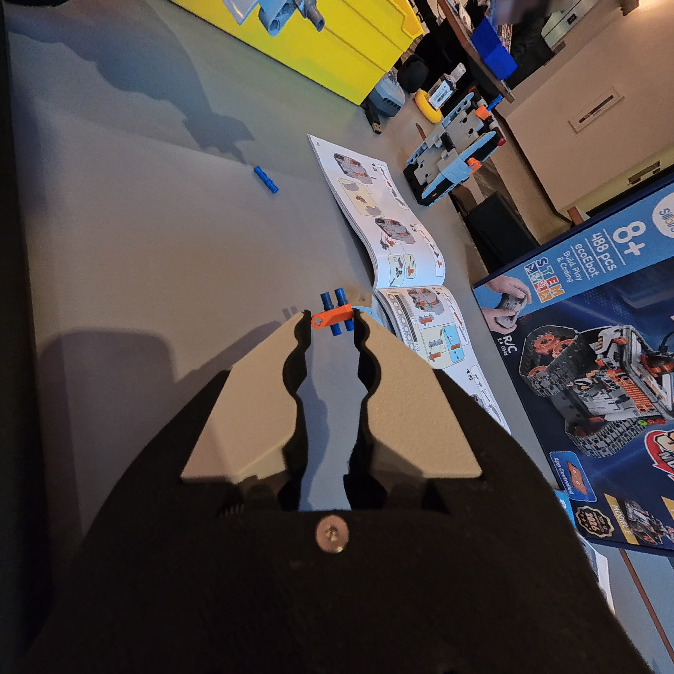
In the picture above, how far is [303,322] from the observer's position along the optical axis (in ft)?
0.400

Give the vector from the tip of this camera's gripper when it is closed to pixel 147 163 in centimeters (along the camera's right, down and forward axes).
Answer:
(-11.7, -9.5, 2.4)

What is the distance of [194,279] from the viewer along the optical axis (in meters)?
0.167

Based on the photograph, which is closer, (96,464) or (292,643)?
(292,643)

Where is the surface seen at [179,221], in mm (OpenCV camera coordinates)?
(-97, -72, 176)

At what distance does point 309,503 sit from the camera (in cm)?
15.9

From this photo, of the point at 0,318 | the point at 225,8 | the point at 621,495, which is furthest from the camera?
the point at 621,495

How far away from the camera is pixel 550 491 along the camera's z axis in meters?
0.060

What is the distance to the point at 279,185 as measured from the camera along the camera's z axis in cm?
24.1

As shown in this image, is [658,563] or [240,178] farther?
[658,563]

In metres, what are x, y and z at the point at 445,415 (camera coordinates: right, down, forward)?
(0.030, 0.022, 0.078)

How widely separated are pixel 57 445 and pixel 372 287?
22.7 centimetres

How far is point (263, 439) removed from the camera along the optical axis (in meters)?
0.071

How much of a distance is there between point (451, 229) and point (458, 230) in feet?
0.080

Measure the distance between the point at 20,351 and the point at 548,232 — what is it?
231.08 inches

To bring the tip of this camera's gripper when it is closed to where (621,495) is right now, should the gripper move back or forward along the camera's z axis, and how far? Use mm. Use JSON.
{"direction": "forward", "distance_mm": 133}

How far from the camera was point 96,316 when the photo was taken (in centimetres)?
13.3

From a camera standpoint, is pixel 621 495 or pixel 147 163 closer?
pixel 147 163

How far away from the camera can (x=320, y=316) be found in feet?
0.487

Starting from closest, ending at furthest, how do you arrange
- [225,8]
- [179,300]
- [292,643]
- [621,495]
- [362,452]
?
[292,643] < [179,300] < [362,452] < [225,8] < [621,495]

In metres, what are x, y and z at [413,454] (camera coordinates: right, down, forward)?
(0.018, 0.028, 0.068)

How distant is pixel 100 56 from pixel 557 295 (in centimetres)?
44.2

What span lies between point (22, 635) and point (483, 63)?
2.543 meters

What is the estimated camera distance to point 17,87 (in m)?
0.149

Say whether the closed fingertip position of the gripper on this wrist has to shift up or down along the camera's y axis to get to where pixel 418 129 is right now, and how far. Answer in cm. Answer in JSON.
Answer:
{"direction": "up", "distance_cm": 36.5}

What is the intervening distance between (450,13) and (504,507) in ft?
7.988

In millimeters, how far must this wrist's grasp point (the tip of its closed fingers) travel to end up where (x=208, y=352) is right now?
73
